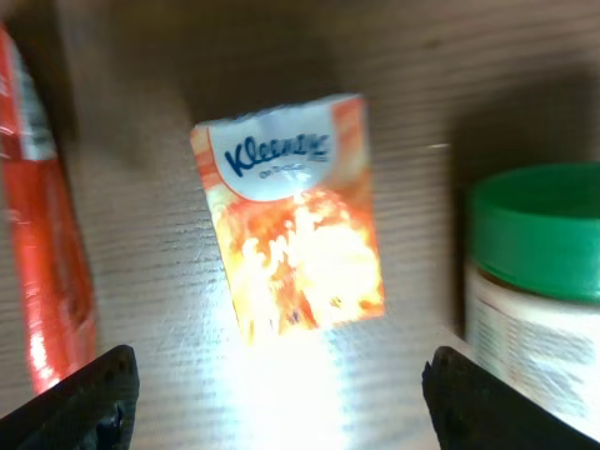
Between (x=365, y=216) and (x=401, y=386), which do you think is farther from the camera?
(x=401, y=386)

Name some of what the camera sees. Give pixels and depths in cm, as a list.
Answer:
- Kleenex pack (291, 213): 11.6 cm

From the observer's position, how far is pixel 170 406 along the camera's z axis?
0.546 feet

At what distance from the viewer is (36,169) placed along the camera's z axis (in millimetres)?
111

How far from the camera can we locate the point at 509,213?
11.7cm

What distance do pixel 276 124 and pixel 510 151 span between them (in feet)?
0.312

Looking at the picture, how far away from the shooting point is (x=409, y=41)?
13.5 centimetres

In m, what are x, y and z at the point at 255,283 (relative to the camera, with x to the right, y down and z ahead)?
(-0.014, 0.018, 0.123)

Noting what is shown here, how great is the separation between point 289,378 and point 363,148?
4.14 inches

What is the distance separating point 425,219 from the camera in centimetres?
15.6

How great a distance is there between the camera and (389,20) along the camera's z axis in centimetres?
13.2

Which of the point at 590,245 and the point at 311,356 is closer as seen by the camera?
the point at 590,245

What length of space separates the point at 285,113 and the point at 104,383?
7.7 centimetres

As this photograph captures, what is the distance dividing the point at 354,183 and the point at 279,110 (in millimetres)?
29

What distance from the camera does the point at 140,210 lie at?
0.455 feet

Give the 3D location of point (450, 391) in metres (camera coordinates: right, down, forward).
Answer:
(0.031, 0.034, 0.085)

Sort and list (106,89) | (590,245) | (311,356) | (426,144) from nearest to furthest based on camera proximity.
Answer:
(590,245), (106,89), (426,144), (311,356)

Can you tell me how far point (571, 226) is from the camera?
10.8 centimetres
